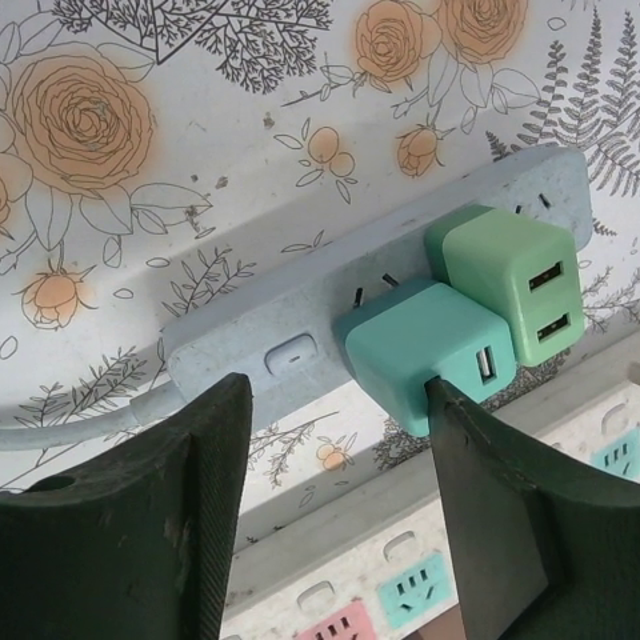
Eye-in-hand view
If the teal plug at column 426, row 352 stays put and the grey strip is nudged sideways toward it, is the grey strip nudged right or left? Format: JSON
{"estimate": "right"}

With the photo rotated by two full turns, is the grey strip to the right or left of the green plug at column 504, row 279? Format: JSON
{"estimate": "left"}

